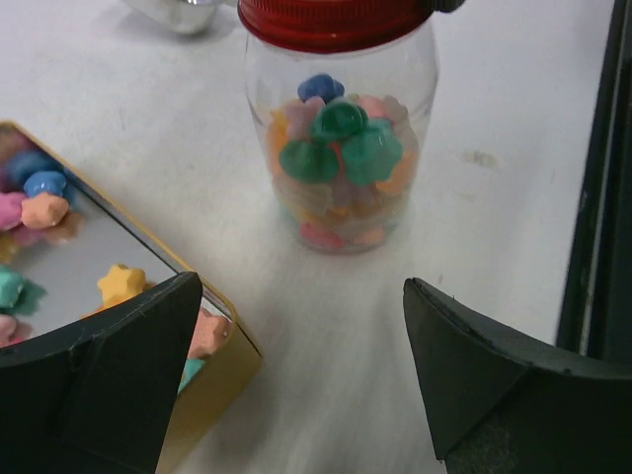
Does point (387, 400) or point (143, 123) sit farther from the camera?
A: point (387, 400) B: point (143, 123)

B

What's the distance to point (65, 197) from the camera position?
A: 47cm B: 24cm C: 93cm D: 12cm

B

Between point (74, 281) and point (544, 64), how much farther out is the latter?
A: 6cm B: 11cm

A

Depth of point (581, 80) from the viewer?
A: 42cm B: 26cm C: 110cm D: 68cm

B

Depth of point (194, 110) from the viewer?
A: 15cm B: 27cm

B

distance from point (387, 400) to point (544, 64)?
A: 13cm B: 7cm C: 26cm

C

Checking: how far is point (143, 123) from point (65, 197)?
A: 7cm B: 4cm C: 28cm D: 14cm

A

